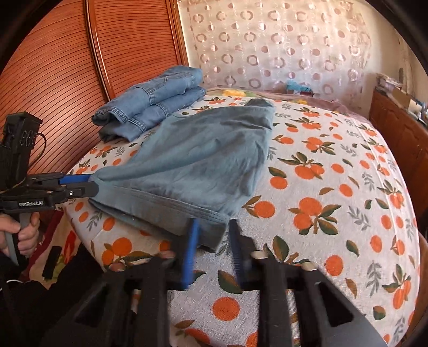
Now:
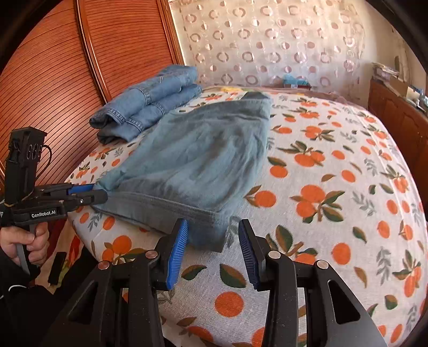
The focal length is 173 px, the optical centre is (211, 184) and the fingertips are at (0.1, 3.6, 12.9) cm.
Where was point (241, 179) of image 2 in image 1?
[240, 187]
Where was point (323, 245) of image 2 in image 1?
[317, 257]
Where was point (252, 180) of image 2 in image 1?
[252, 190]
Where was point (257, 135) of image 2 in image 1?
[259, 143]
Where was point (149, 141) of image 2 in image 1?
[151, 142]
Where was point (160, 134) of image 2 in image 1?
[162, 136]
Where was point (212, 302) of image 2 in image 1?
[210, 306]
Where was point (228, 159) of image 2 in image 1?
[229, 166]
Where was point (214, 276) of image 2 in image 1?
[213, 282]
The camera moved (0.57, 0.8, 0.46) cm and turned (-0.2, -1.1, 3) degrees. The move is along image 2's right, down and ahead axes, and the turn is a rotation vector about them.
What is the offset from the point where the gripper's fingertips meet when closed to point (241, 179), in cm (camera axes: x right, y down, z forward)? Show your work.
Match in image 1: (240, 187)
Lens distortion: small
Corrected for the turn = (240, 187) rotated by (0.2, 1.1, -3) degrees = (244, 185)
Shift in y = 185 − 179 = 6 px, too small to triangulate
Depth by eye ≈ 18.6 cm
Right of the camera = (x − centre x) × depth / focal length = (241 − 211) × 18.6 / 173 = 3.2 cm
Down from the camera = (y − centre y) × depth / focal length = (179 − 184) × 18.6 / 173 = -0.5 cm
From the fingertips = (right, down, depth) − fingertips = (3.2, -0.5, 18.6) − (0.1, 3.6, 12.9) = (3.1, -4.1, 5.7) cm
Between the fingers? no
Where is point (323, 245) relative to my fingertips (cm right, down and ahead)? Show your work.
Match in image 1: (317, 257)
Lens distortion: too large to triangulate
Depth by eye ≈ 12.1 cm
Right of the camera ≈ 9.8 cm
Down from the camera ≈ 5.3 cm
From the fingertips = (right, down, depth) − fingertips = (9.8, 5.3, 12.1) − (0.1, 3.6, 12.9) = (9.7, 1.7, -0.8) cm
Between the fingers? no
